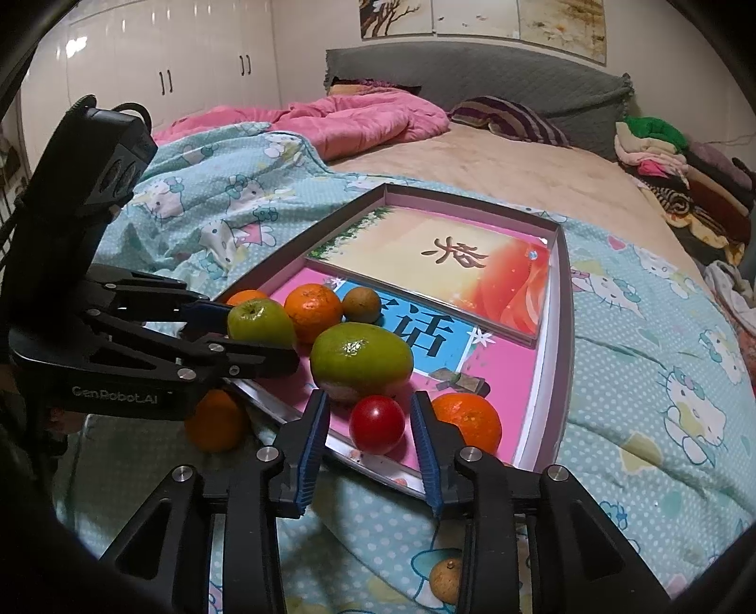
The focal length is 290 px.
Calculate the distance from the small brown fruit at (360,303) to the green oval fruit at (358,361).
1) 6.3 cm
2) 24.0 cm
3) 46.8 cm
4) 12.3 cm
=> 1
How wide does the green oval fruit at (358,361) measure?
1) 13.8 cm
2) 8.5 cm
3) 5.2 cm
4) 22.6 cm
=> 3
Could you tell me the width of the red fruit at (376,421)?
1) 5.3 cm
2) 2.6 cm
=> 2
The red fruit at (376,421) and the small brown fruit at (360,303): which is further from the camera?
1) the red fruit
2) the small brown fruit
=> 2
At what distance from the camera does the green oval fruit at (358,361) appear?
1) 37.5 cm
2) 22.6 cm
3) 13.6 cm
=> 3
